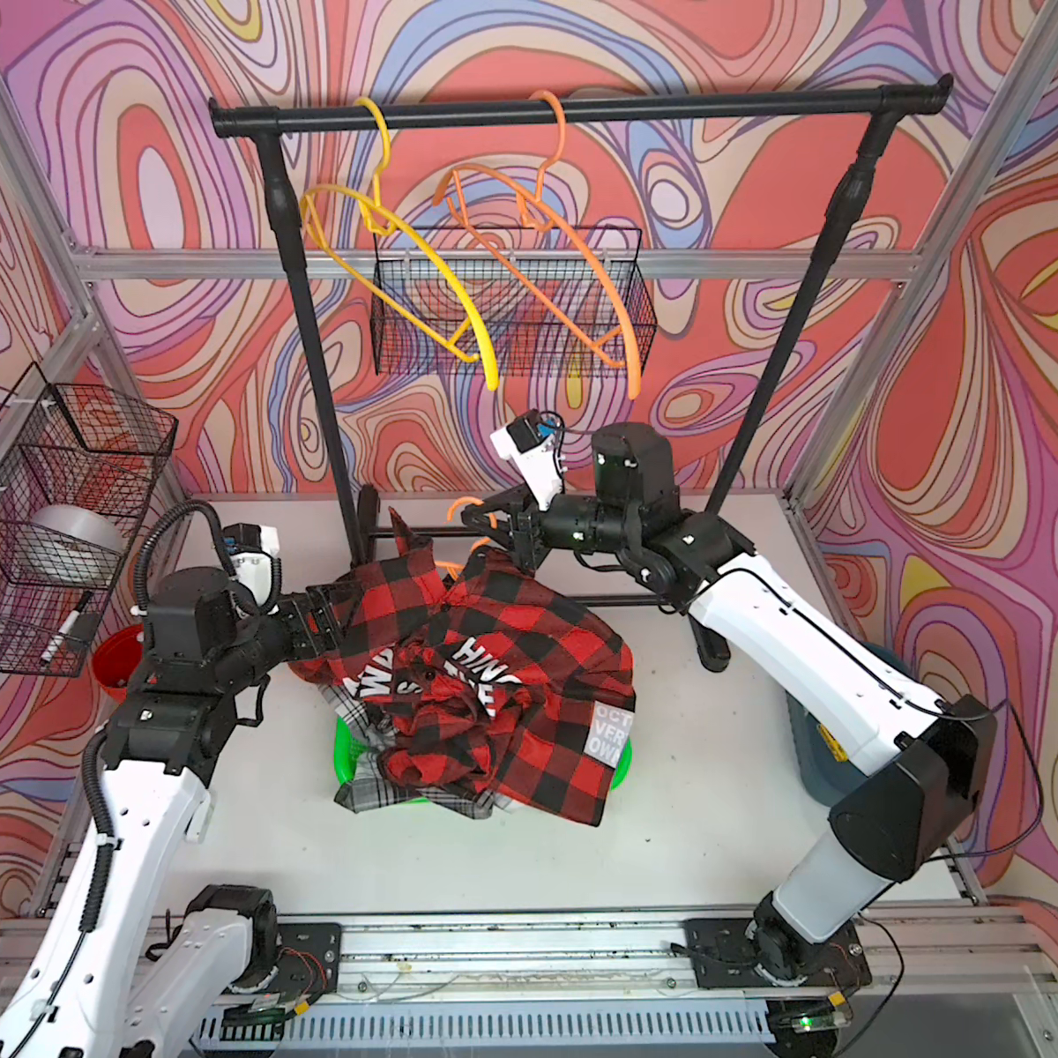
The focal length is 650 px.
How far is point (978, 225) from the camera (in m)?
0.842
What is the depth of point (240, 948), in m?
0.623
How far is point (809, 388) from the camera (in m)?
1.097
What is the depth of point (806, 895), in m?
0.613
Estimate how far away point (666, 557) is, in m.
0.549
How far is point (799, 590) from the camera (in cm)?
110.0
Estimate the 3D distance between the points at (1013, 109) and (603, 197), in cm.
47.1
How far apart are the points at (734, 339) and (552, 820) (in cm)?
78.7
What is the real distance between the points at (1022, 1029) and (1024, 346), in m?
0.771
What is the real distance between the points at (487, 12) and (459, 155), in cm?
14.5
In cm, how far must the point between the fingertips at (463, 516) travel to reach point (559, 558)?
11.8
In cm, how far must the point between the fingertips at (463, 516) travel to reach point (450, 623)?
13.4
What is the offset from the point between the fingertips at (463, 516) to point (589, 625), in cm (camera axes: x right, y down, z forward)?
14.0, 12.1, 0.7
